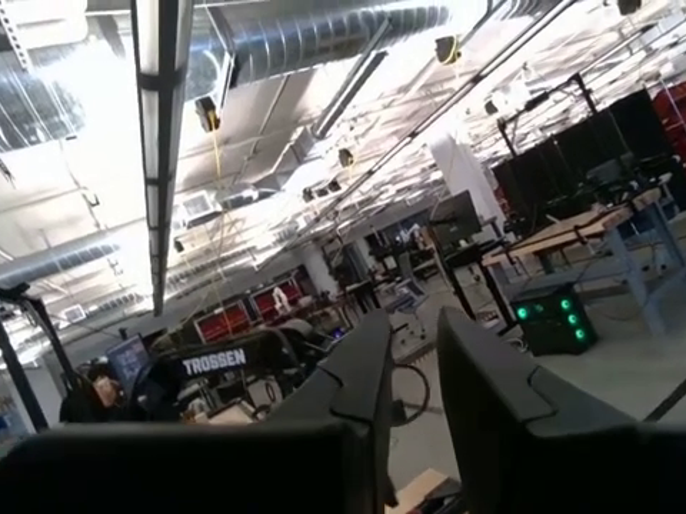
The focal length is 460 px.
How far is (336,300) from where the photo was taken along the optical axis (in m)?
5.08

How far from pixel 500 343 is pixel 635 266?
3391mm

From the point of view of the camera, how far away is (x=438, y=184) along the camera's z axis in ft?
16.80

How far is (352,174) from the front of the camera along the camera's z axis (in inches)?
204.04

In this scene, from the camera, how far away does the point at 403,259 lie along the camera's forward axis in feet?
16.45

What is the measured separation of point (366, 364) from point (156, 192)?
3.17m

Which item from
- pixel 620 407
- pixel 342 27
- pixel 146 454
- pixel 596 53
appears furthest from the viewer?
pixel 596 53

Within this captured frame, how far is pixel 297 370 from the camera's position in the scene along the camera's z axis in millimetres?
622

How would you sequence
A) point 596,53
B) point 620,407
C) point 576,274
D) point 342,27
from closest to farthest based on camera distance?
1. point 620,407
2. point 342,27
3. point 576,274
4. point 596,53

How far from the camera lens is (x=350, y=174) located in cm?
518.6

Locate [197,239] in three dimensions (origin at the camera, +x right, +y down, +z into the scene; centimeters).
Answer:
(-156.7, -19.4, 507.7)

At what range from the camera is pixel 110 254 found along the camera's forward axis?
4.72 metres

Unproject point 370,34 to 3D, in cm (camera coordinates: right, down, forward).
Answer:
(18.4, -145.0, 299.3)

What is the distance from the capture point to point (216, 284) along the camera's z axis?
5.07 metres

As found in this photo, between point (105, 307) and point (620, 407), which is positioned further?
point (105, 307)

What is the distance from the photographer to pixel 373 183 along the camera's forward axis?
515.9cm

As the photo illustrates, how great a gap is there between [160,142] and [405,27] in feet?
6.00

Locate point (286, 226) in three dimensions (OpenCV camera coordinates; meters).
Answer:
(-0.626, -0.345, 5.214)

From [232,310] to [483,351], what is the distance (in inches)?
200.73

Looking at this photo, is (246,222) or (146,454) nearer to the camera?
(146,454)

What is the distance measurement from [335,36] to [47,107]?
1641 mm

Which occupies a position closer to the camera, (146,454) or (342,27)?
(146,454)

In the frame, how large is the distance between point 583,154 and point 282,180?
3.06 metres
